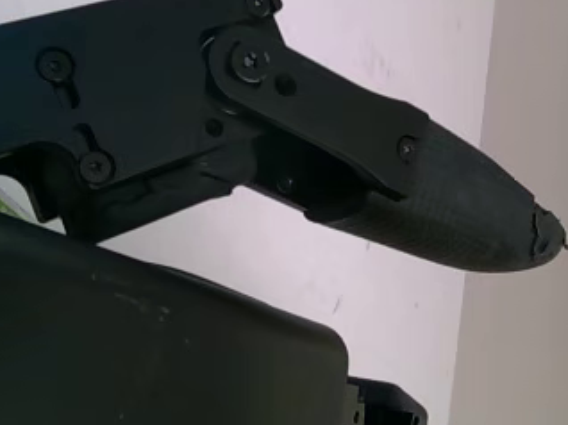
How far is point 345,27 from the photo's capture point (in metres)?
0.368

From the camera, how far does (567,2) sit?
57.0 cm

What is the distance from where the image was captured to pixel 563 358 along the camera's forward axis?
52.1 centimetres

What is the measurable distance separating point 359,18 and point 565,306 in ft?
0.934

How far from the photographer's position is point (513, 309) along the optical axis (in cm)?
54.0

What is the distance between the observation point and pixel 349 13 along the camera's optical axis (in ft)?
1.213

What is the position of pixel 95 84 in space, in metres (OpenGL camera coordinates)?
(-0.021, 0.014, -0.077)

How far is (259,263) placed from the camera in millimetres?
326

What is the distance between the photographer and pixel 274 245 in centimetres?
33.5

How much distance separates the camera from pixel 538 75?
0.567m

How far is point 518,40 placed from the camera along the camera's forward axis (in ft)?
1.897

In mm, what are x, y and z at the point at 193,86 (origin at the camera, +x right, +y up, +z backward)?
(-11, 15, -83)

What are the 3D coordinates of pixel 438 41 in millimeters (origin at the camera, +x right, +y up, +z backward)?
(107, 119, -477)
